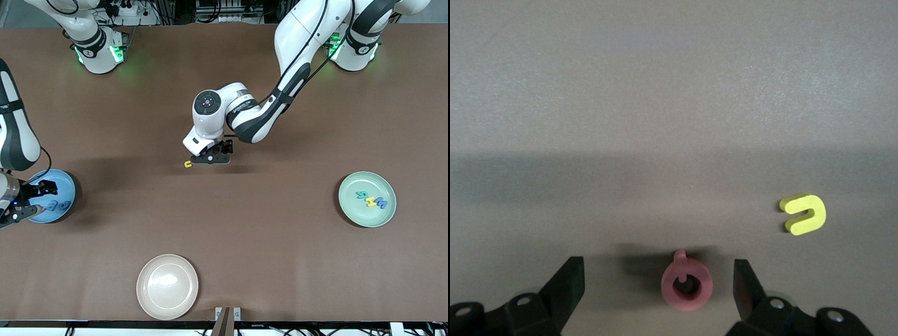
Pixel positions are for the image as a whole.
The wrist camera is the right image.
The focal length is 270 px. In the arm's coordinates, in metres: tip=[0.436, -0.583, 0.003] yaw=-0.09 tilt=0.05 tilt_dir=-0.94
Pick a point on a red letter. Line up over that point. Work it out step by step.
Red letter: at (687, 282)
Spot straight below the gripper: (659, 265)
Gap right in the image ~ 0.017 m
Gap up in the image ~ -0.011 m
Image right, in the arm's axes = (cos(yaw), sin(yaw)) = (cos(-0.09), sin(-0.09)) = (0.996, -0.090)
Image up, in the arm's axes = (-sin(yaw), cos(yaw)) = (0.090, 0.996)
Move = gap right * image right + gap up * image up = 0.017 * (0.996, -0.090) + (-0.011) * (0.090, 0.996) = (0.016, -0.012) m
Target = tip + move = (0.436, -0.583) + (0.016, -0.012) = (0.452, -0.595) m
Length of the move = sqrt(0.016**2 + (-0.012)**2) = 0.02000 m
Lined up before moving (within 0.02 m)? 0.02000 >= 0.02, so no
